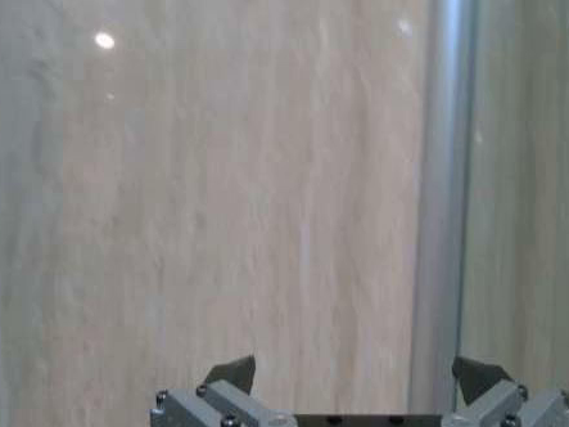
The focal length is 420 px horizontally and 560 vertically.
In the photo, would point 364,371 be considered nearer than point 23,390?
No

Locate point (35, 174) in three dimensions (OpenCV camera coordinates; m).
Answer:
(-0.170, -0.020, 0.309)

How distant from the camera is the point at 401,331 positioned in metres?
0.40

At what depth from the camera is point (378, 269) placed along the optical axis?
0.39m

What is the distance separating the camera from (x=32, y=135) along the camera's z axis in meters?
0.31

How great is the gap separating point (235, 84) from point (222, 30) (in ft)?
0.11

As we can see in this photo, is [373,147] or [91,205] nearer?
[91,205]

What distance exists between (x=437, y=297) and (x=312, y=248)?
13.4 cm

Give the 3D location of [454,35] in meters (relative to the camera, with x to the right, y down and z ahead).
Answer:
(0.174, -0.137, 0.409)

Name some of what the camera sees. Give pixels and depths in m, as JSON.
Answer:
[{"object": "metal screen post", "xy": [446, 147], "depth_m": 0.402}]

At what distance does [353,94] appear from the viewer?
389 millimetres

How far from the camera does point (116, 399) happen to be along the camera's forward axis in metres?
0.32

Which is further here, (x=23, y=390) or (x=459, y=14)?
(x=459, y=14)

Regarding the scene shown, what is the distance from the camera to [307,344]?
370 mm

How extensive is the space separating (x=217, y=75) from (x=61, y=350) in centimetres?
19.2

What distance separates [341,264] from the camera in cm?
38.1

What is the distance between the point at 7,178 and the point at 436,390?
1.236 ft

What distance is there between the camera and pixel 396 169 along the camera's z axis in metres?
0.40
